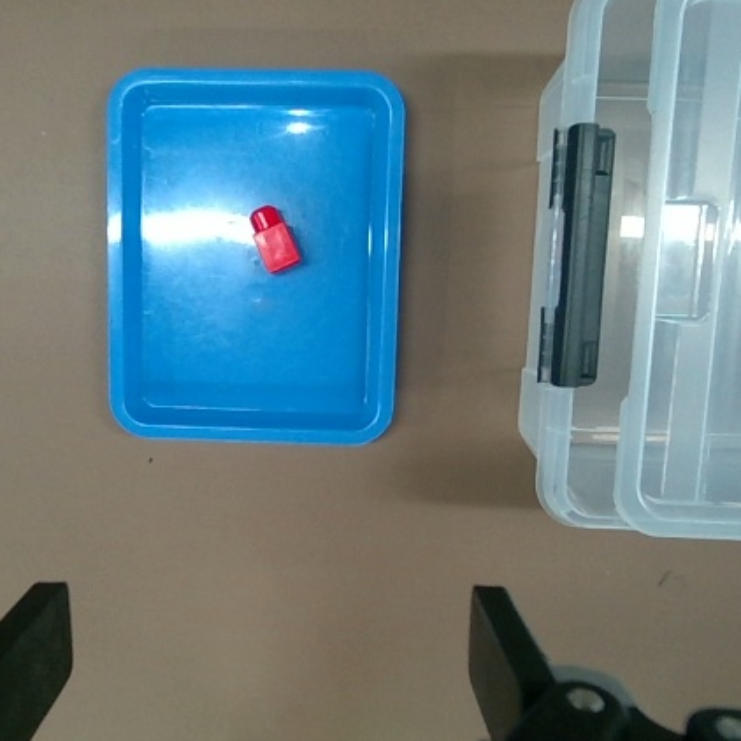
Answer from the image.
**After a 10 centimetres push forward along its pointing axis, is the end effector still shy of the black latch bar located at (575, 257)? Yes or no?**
yes

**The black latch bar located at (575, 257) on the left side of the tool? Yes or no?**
no

